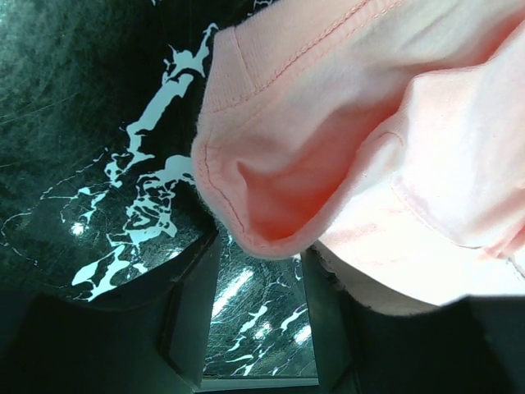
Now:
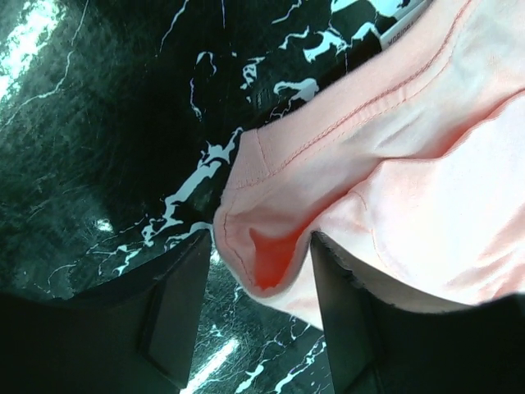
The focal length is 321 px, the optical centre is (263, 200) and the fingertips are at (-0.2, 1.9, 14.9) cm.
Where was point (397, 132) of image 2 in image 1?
[426, 27]
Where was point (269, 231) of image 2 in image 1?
[261, 164]
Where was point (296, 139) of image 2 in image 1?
[289, 39]
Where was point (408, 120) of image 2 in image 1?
[441, 9]
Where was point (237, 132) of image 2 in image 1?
[210, 31]
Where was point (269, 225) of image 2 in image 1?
[261, 157]
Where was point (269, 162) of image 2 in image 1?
[254, 74]
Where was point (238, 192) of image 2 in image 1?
[217, 116]
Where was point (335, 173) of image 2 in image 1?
[343, 87]
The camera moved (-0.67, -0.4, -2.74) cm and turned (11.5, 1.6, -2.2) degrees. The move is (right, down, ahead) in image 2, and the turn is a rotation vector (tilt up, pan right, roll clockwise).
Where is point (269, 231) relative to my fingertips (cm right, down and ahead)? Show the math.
Match in image 1: (261, 164)
Lens distortion: small
Corrected for the turn = (261, 164) rotated by (-11.5, -1.6, 2.2) degrees = (252, 228)
Parallax in x = 252 - 269 = -17 px
Pixels from centre = 252 - 263 = -11 px
Depth = (focal length * move right - pixels from centre * move ahead) / parallax = (321 * (-0.67) - (-11) * (-2.74)) / (-17) = (-215.07 - 30.14) / (-17) = -245.21 / (-17) = 14.4 cm
Right of the camera = (x - centre x) * depth / focal length = (269 - 263) * 14.4 / 321 = 0.3 cm
Down from the camera = (y - centre y) * depth / focal length = (231 - 200) * 14.4 / 321 = 1.4 cm
From the fingertips = (right, down, depth) - fingertips = (0.3, 1.4, 14.4) - (-0.2, 1.9, 14.9) = (0.5, -0.5, -0.5) cm
Between the fingers? yes
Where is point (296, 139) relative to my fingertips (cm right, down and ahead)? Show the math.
Match in image 1: (289, 39)
Lens distortion: small
Corrected for the turn = (289, 39) rotated by (-11.5, -1.6, 2.2) degrees = (283, 114)
Parallax in y = 114 - 139 = -25 px
Pixels from centre = 114 - 200 = -86 px
Depth = (focal length * move down - pixels from centre * move ahead) / parallax = (321 * (-0.4) - (-86) * (-2.74)) / (-25) = (-128.4 - 235.64) / (-25) = -364.04 / (-25) = 14.6 cm
Right of the camera = (x - centre x) * depth / focal length = (296 - 263) * 14.6 / 321 = 1.5 cm
Down from the camera = (y - centre y) * depth / focal length = (139 - 200) * 14.6 / 321 = -2.8 cm
From the fingertips = (right, down, depth) - fingertips = (1.5, -2.8, 14.6) - (-0.2, 1.9, 14.9) = (1.7, -4.7, -0.3) cm
Between the fingers? no
